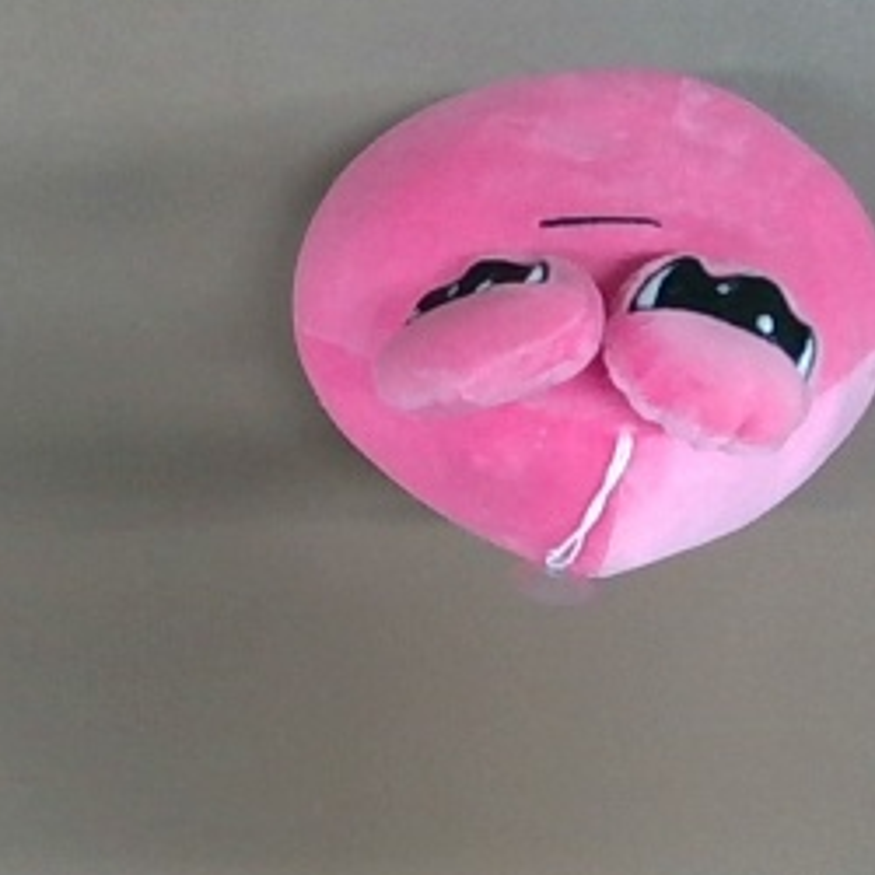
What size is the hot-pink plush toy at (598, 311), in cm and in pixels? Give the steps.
Physical size ≈ 16.4 cm
Opposite edges: (408, 121), (781, 494)
Apparent size = √((781 - 408)² + (494 - 121)²) = 528 px
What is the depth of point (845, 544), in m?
0.53
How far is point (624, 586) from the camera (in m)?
0.55
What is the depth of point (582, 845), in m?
0.58
